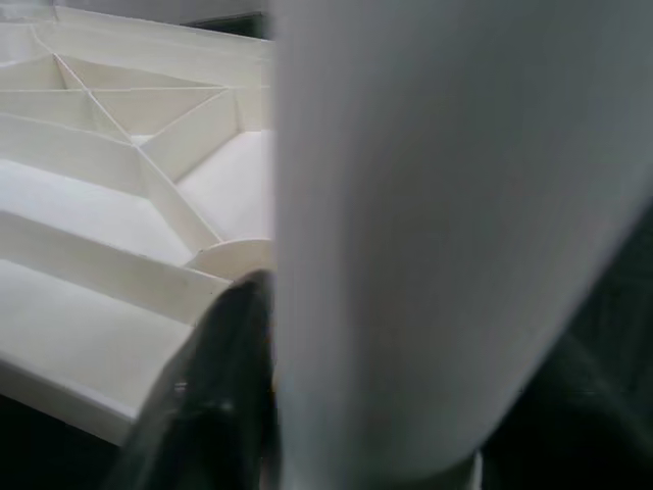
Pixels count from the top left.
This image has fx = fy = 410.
The camera's distance to point (189,352) comes out to 64mm.
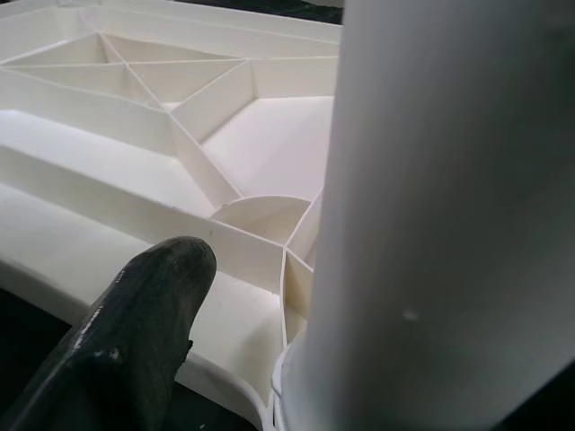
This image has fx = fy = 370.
The camera's distance to point (183,278) comes out to 76mm.
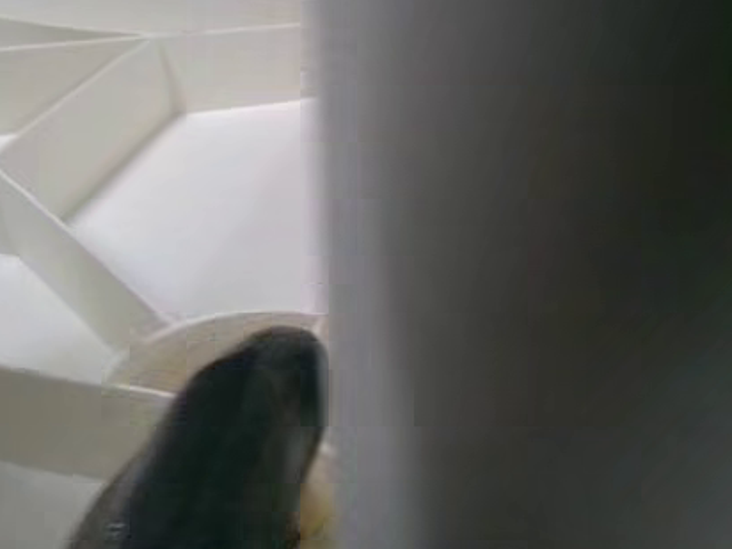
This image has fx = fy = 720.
The camera's distance to point (654,119) comes out to 42mm.
